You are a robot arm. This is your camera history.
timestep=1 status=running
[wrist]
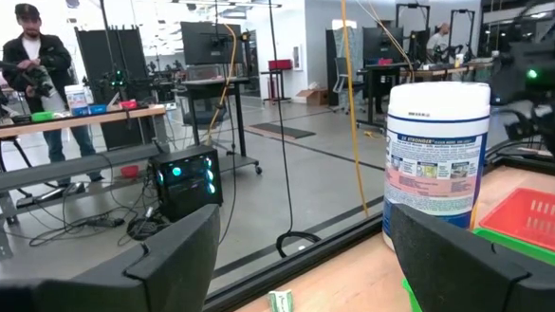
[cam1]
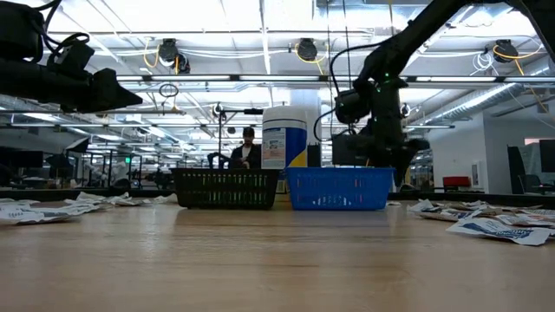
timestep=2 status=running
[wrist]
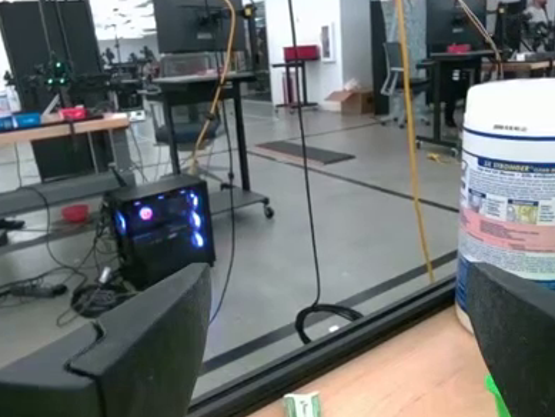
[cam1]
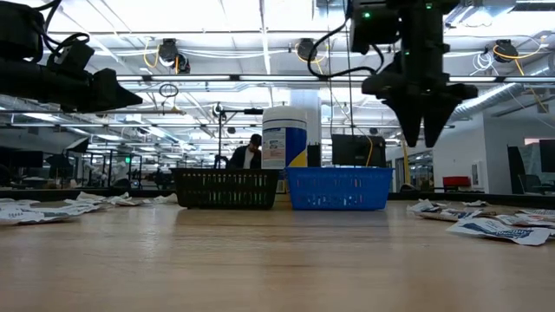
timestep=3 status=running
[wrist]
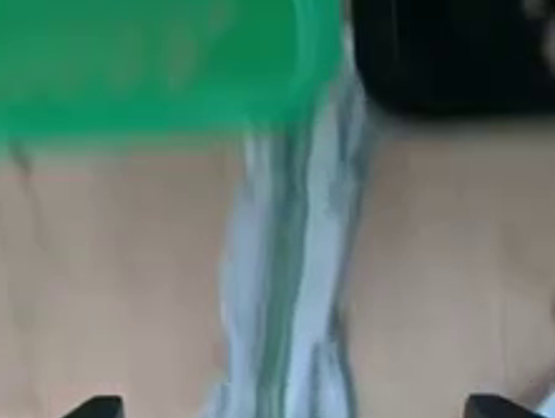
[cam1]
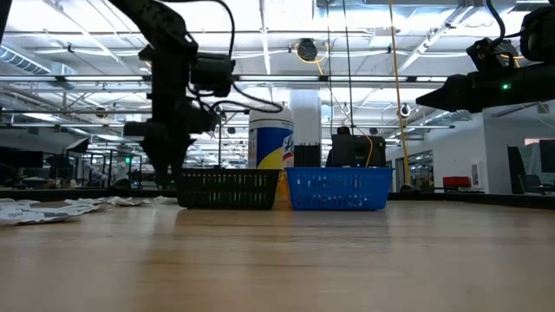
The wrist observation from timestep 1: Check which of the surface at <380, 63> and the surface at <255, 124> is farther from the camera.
The surface at <255, 124>
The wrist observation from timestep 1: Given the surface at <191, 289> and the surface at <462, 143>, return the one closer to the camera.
The surface at <191, 289>
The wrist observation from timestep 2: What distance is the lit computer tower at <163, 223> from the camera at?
6.4 ft
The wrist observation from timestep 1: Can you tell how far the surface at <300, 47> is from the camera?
17.0 ft
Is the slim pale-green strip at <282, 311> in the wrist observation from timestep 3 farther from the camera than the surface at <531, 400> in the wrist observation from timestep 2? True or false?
True
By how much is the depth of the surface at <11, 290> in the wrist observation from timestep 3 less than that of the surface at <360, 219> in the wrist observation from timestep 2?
7.6 ft
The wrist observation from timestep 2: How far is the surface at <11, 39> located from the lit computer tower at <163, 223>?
3.5 ft
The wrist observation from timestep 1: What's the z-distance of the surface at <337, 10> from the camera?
17.2 ft
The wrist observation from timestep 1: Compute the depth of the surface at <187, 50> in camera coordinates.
7.1 ft
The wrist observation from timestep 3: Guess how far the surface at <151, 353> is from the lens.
0.5 ft
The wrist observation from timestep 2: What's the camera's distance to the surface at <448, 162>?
10.8 ft
